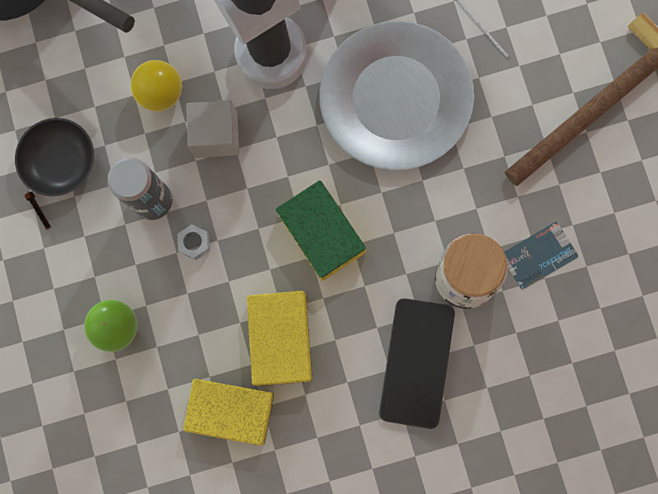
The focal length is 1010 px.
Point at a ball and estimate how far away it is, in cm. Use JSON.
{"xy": [155, 86], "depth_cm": 128.8}
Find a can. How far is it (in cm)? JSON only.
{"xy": [140, 188], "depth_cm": 119.6}
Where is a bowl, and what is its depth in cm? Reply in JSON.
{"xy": [54, 156], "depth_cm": 134.3}
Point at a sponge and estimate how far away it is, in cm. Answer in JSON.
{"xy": [279, 338], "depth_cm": 126.3}
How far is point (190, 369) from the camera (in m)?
1.294
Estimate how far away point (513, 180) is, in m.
1.295
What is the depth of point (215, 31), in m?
1.363
